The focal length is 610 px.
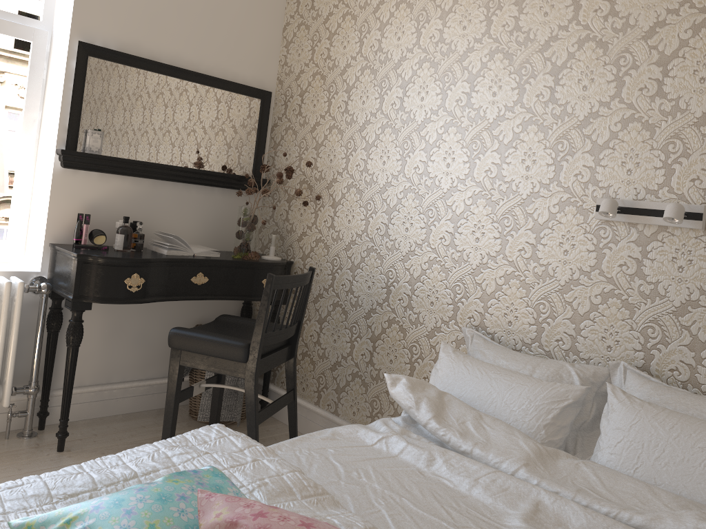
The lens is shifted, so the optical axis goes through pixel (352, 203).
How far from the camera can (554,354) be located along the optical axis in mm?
2105

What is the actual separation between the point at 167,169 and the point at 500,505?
220cm

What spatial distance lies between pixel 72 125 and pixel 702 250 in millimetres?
2515

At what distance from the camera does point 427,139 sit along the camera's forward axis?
2611 millimetres

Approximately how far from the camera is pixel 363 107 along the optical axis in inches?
115

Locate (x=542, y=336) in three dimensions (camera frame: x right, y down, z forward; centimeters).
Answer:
(67, 47, 214)

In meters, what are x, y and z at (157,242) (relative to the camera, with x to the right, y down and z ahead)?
(-0.95, 0.19, 2.95)

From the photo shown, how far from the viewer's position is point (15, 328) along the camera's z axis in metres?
2.49

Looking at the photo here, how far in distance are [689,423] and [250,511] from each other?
3.89 feet

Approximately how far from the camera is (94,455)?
250 cm

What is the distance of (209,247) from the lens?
3.26 m

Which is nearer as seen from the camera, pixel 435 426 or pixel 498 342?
pixel 435 426

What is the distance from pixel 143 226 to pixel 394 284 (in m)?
1.28

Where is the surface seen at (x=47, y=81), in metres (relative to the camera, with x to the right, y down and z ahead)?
(-1.44, -0.57, 2.86)

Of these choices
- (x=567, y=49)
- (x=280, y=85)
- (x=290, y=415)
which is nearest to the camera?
(x=567, y=49)

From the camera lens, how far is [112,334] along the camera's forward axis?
2929 millimetres

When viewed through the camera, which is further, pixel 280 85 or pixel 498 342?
pixel 280 85

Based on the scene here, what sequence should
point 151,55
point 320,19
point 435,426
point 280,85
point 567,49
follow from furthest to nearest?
point 280,85, point 320,19, point 151,55, point 567,49, point 435,426

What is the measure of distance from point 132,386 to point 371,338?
1238 mm

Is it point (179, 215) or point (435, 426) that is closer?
point (435, 426)

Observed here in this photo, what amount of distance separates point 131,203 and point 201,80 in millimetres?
723

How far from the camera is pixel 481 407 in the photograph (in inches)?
74.0

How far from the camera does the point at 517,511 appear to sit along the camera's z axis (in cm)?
138
